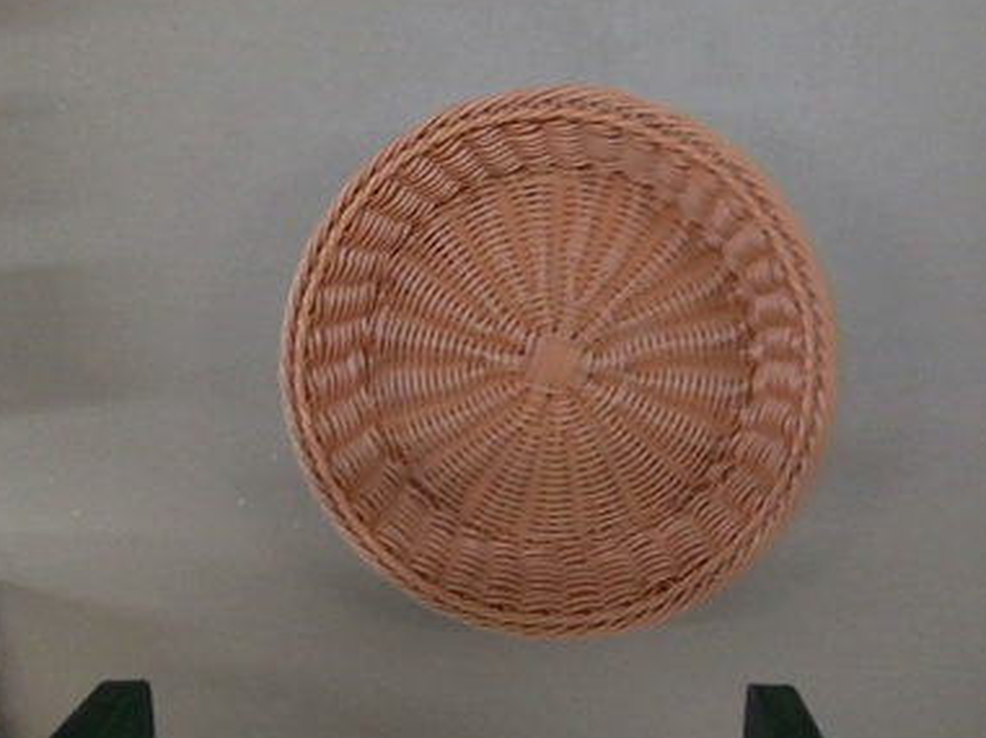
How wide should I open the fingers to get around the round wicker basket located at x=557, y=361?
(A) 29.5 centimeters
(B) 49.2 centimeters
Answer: (A) 29.5 centimeters
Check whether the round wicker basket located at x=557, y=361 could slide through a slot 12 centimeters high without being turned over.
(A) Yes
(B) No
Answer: (A) Yes
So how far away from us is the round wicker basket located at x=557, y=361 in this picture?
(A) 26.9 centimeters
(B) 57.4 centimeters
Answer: (B) 57.4 centimeters
